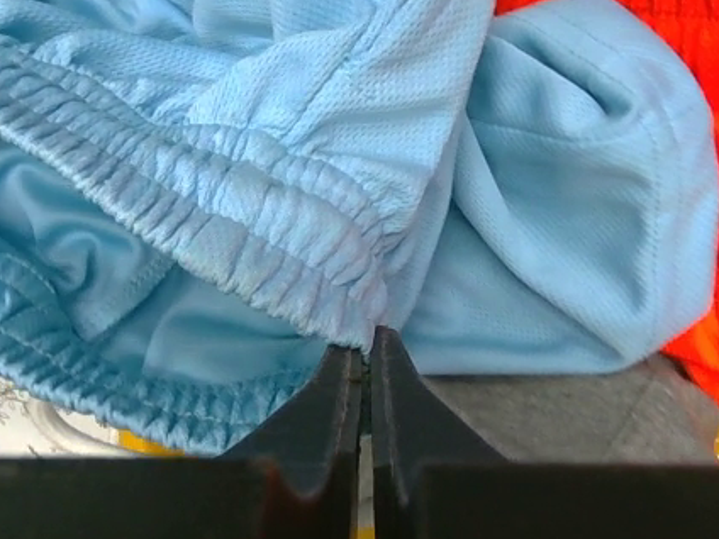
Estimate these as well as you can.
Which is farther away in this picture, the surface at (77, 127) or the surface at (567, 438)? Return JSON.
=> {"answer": "surface at (567, 438)"}
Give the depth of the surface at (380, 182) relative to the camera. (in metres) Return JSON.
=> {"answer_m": 0.152}
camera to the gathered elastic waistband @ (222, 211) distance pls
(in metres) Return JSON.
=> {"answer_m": 0.139}
